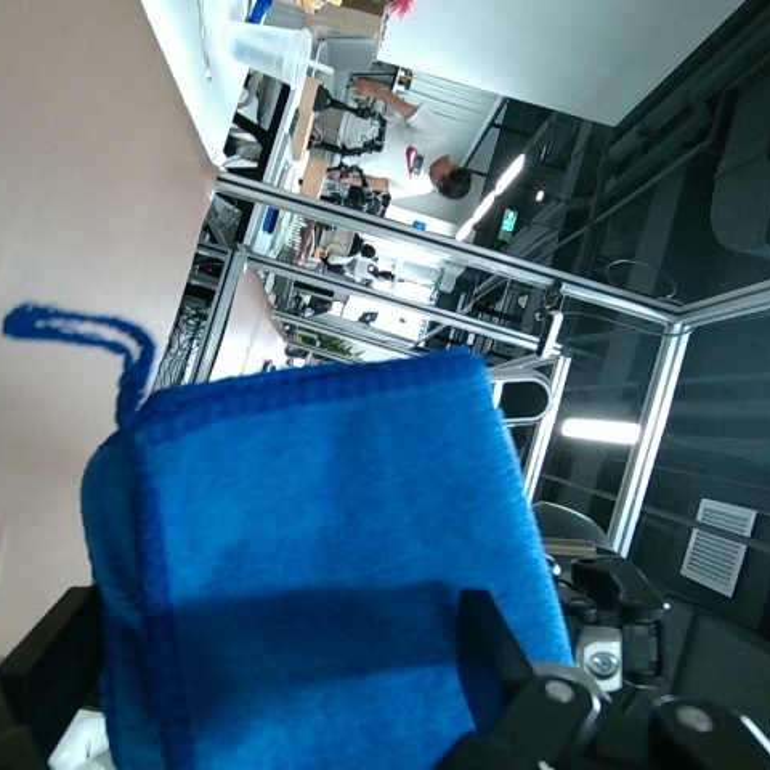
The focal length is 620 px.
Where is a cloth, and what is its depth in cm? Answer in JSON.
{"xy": [331, 544], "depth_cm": 15.0}
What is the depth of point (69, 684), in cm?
13.4
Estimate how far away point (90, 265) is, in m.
0.92
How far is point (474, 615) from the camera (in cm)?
13.6
